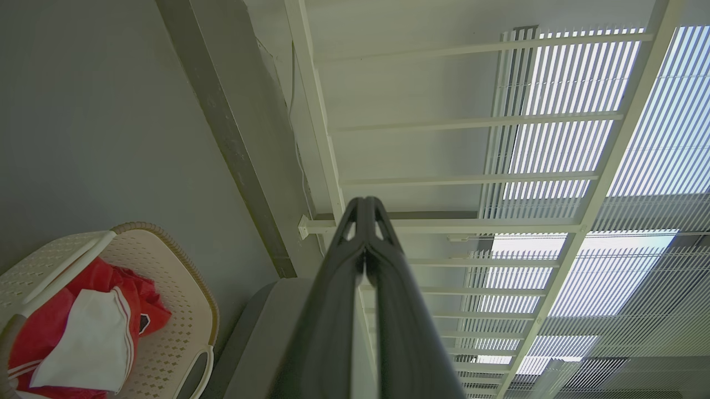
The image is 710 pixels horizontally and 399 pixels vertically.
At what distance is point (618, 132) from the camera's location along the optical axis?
0.687 m

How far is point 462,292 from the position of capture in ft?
3.769

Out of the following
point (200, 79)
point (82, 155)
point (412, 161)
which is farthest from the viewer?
point (412, 161)

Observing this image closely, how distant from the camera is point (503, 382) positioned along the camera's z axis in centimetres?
147.7

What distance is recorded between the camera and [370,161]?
1090 millimetres

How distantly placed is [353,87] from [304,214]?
503 millimetres

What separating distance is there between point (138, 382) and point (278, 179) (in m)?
0.575

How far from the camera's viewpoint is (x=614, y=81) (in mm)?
749

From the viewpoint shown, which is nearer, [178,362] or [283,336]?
[178,362]

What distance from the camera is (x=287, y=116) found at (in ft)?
3.036

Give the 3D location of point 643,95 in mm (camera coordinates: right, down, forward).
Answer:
(718, -236, 619)

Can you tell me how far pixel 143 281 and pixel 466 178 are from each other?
0.812 meters

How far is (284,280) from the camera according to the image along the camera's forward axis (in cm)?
75.6

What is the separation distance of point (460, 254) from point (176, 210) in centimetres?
100.1

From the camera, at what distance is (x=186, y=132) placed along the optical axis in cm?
57.5

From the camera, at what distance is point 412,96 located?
36.28 inches

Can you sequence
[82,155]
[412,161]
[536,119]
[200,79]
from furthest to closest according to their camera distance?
[412,161] > [536,119] > [200,79] > [82,155]

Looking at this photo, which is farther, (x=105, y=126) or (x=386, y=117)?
(x=386, y=117)

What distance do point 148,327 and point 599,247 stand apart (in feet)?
5.006

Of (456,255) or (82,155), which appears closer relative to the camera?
(82,155)

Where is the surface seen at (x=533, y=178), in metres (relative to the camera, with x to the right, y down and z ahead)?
(0.549, -0.037, 0.808)

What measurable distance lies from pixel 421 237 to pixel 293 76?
78.9cm

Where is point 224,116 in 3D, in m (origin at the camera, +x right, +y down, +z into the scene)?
(-0.305, -0.177, 0.631)
